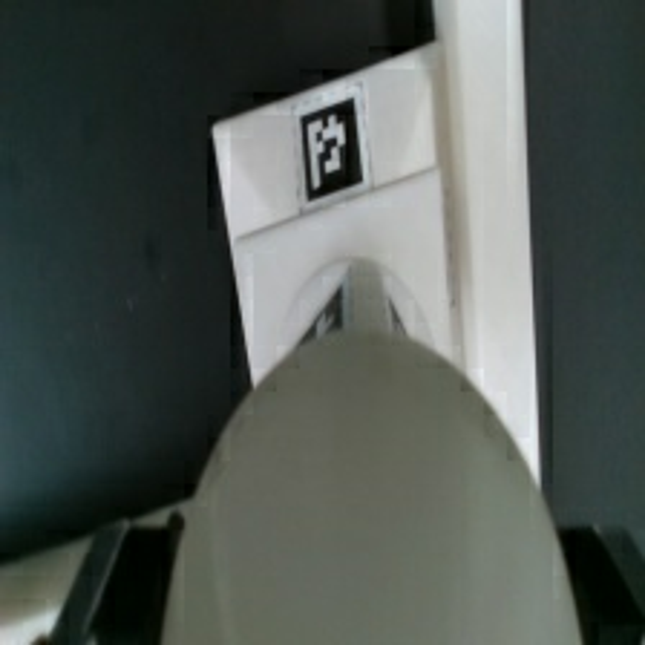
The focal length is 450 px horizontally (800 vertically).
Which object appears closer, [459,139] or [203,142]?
[459,139]

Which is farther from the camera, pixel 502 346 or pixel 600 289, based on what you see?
pixel 600 289

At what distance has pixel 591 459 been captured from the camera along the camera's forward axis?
205mm

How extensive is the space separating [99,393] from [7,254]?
4.7 cm

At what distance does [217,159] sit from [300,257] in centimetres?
6.5

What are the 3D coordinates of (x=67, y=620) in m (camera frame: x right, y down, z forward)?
(-0.044, 0.029, 0.078)

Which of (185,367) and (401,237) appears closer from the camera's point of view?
(401,237)

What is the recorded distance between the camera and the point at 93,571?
8.5 centimetres

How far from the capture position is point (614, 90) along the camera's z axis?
17.9cm

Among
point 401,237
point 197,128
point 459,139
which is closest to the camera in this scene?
point 401,237

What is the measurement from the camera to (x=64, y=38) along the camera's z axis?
0.172m

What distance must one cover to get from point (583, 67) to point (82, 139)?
0.196m

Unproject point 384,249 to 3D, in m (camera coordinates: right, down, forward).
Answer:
(0.015, -0.010, 0.122)

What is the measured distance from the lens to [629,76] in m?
0.178

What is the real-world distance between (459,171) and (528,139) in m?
0.040

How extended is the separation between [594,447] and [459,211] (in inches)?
3.84

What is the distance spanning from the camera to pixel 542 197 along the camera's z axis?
185 millimetres

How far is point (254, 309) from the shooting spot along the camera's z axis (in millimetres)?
125

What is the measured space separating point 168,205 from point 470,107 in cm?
11.7

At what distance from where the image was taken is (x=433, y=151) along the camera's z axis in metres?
0.165

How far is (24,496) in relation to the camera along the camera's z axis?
203 millimetres

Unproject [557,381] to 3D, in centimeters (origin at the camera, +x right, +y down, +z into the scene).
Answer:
(10.0, 1.6, 19.8)

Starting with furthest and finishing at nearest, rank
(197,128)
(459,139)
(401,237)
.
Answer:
(197,128)
(459,139)
(401,237)
